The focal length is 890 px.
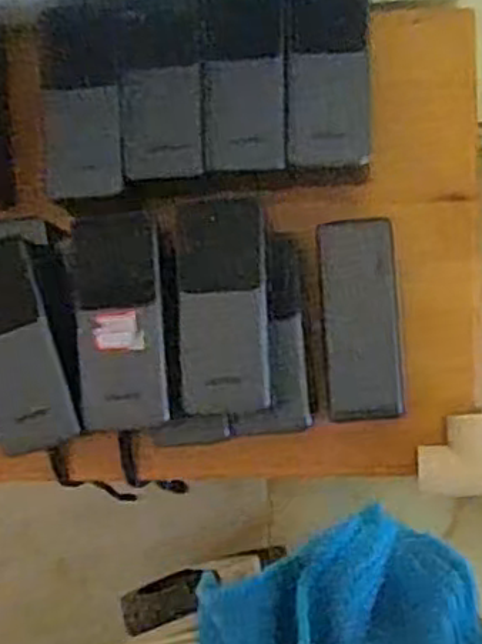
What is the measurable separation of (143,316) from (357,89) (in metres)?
0.214

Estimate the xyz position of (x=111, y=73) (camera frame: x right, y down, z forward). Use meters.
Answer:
(-0.086, -0.167, 0.628)

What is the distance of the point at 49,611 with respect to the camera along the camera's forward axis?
1.100 metres

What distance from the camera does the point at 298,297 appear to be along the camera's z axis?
59.0 cm

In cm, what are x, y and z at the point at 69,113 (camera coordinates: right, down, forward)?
(-11.7, -14.2, 63.8)

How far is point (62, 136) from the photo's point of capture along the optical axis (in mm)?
638

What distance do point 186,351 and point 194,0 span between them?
234 mm

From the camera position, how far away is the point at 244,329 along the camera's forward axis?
0.547 metres

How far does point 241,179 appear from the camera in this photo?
60.7 centimetres

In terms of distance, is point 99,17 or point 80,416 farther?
point 99,17

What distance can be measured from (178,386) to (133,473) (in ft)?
0.437

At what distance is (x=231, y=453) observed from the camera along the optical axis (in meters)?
0.631

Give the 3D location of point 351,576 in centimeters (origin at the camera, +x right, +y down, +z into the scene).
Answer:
(3.9, 9.1, 31.1)

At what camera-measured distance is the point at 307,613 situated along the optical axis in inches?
11.91

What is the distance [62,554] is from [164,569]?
0.431ft

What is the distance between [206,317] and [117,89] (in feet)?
0.594

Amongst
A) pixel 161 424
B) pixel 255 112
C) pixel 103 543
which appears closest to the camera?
pixel 161 424

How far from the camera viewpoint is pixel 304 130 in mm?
604

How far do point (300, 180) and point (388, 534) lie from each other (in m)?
0.338

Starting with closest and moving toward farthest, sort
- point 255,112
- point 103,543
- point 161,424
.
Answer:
point 161,424, point 255,112, point 103,543

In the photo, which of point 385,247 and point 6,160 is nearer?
point 385,247

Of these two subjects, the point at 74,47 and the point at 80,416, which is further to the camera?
the point at 74,47

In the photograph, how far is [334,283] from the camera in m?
0.587
